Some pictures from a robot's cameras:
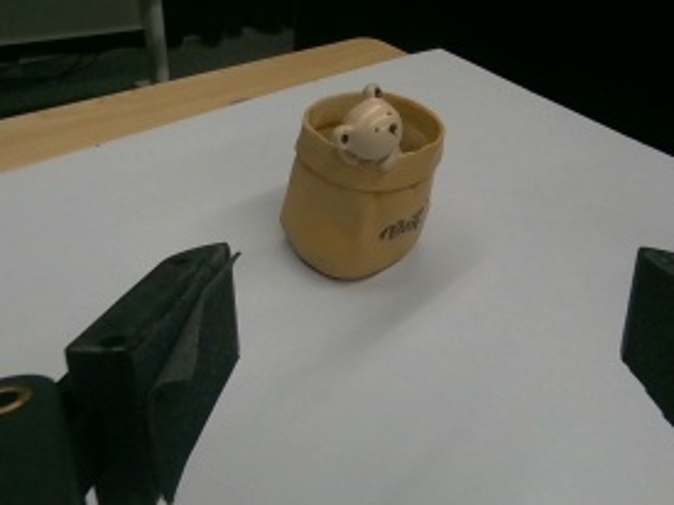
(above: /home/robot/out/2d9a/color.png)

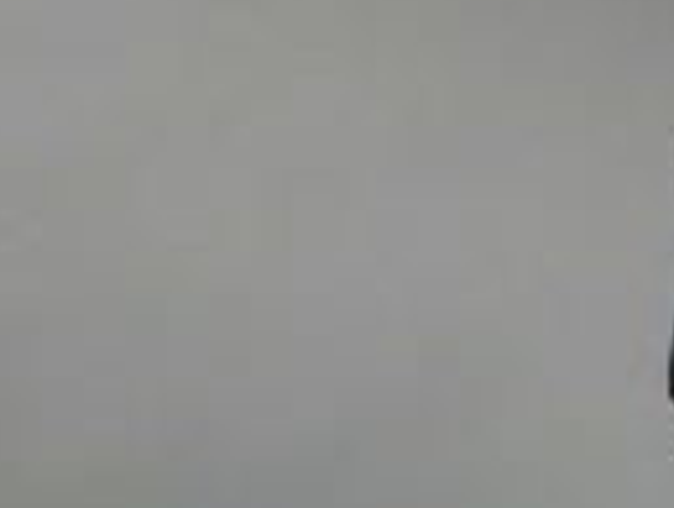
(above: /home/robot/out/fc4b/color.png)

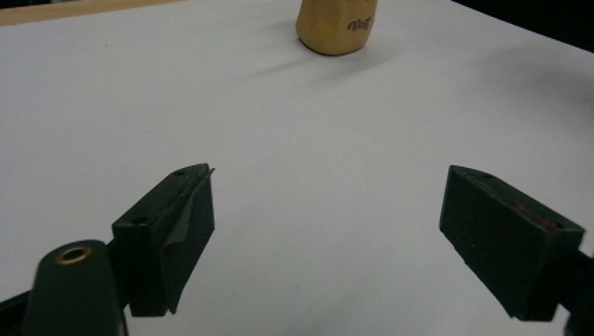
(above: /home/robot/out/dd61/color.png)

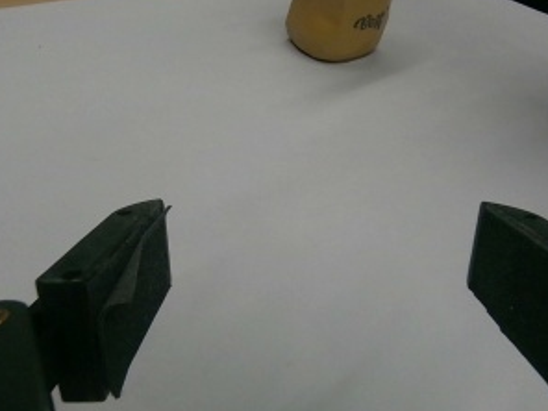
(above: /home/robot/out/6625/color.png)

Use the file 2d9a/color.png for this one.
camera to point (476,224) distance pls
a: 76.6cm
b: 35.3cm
b

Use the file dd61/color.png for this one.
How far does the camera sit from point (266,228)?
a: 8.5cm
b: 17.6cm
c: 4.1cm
b

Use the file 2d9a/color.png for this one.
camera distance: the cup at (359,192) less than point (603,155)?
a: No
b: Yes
b

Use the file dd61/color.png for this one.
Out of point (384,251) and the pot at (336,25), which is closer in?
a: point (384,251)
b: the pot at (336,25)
a

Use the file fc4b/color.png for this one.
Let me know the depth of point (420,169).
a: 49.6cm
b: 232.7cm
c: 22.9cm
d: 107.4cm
c

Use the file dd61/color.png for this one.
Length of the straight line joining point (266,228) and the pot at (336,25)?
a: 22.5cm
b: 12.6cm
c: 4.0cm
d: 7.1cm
a

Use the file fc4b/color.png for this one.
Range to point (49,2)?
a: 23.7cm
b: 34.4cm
a

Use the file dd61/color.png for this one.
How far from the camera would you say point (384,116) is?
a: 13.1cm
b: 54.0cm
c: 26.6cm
c

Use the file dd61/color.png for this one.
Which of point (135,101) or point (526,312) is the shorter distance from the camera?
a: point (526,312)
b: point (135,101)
a

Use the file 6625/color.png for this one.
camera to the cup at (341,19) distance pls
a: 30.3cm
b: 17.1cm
a

